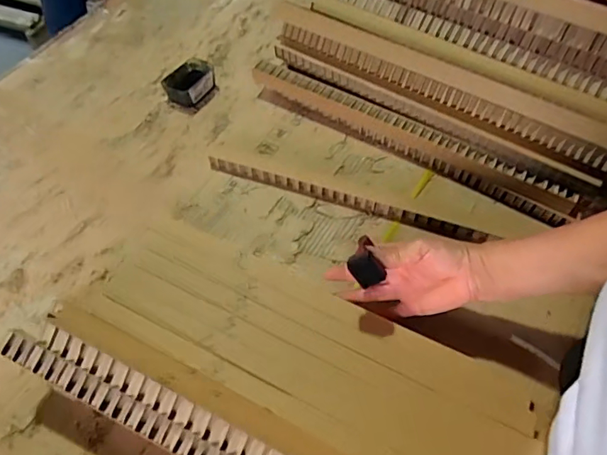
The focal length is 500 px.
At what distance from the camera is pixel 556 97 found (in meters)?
0.631

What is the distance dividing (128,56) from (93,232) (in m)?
0.359

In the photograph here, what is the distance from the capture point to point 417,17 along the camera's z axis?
702 mm

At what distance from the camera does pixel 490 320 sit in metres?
0.595

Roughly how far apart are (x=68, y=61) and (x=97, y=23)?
109mm

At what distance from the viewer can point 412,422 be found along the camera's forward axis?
1.677 feet

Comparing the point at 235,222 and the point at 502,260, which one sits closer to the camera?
the point at 502,260

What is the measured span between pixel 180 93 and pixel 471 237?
0.475m

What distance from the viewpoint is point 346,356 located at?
1.804 feet

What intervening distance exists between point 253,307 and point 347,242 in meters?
0.158

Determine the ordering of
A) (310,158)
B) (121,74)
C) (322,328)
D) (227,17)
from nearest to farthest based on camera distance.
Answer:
(322,328)
(310,158)
(121,74)
(227,17)

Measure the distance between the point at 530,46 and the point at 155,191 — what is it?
0.543 metres

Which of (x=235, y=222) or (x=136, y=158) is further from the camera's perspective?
(x=136, y=158)

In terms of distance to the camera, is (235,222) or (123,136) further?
(123,136)

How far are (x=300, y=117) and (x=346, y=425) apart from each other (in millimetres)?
456

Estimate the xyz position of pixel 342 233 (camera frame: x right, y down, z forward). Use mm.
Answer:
(52, 8, 663)

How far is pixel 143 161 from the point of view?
73.6 cm

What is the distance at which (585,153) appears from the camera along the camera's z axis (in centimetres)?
61.8

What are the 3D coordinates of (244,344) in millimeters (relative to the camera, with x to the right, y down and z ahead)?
(-67, 132, 556)

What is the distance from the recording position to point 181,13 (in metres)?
0.893

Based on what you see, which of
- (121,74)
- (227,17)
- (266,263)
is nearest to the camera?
(266,263)

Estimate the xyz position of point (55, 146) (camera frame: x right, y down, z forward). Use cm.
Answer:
(-38.3, -12.5, 75.5)

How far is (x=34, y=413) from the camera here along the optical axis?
0.543 metres
